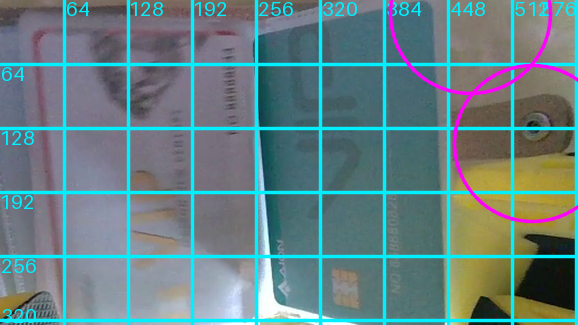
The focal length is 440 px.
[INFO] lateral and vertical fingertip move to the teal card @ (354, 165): 2.4 cm right, 1.3 cm up
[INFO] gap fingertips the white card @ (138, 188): 4.7 cm
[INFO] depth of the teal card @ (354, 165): 11.7 cm
